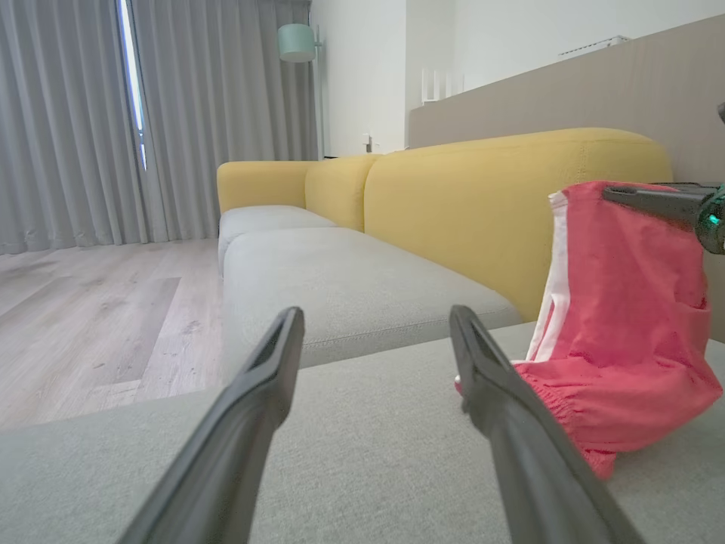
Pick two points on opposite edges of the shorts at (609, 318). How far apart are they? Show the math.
Physical span ≈ 21.9 cm
Endpoints: (590, 181), (628, 451)
Span in pixels = √((628 − 590)² + (451 − 181)²) = 273 px
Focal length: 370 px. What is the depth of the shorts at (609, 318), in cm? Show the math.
Depth = focal length × physical span / span in pixels = 370 × 21.9 / 273 = 29.7 cm
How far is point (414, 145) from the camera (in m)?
1.836
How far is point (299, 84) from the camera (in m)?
3.367
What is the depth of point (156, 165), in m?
3.104
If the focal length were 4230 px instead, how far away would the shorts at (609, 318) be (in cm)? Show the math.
Depth = focal length × physical span / span in pixels = 4230 × 21.9 / 273 = 339.3 cm
